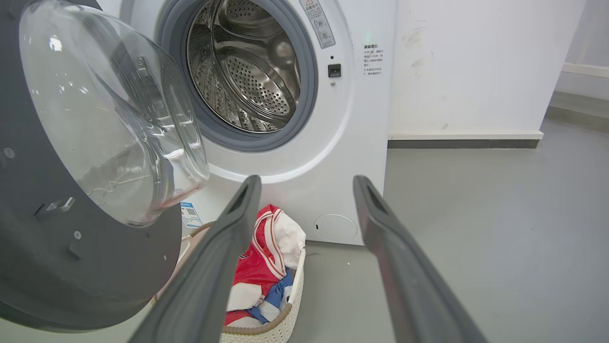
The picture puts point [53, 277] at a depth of 162 mm.
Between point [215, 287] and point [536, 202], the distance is 1004 mm.
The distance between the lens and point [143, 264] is 268 mm.
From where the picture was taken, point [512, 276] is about 541 mm away.
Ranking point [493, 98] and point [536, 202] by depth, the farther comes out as point [493, 98].
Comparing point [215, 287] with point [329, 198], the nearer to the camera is point [215, 287].
